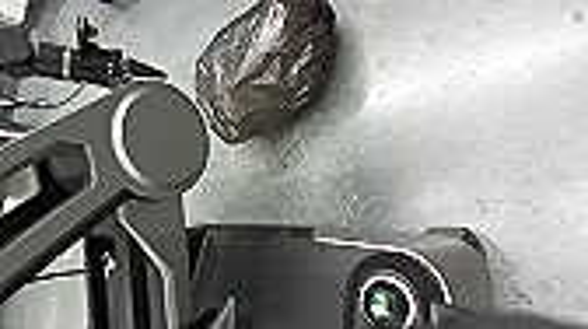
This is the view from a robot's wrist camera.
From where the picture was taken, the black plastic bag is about 25 inches away.
